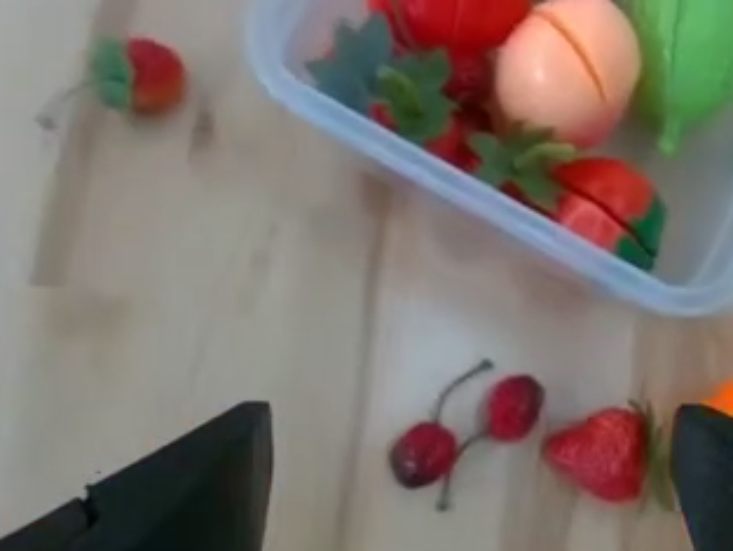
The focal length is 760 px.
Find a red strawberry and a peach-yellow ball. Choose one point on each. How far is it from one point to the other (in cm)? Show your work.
Red strawberry: at (596, 451), depth: about 25.4 cm
Peach-yellow ball: at (570, 52), depth: about 24.4 cm
Difference across the image: about 13.1 cm
Depth difference = 25.4 - 24.4 = 1.0 cm
Distance = sqrt(difference across the image^2 + depth difference^2) = sqrt(13.1^2 + 1.0^2) = 13.1 cm
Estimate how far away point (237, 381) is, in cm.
26.5
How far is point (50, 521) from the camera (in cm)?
7.0
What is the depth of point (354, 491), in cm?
26.3
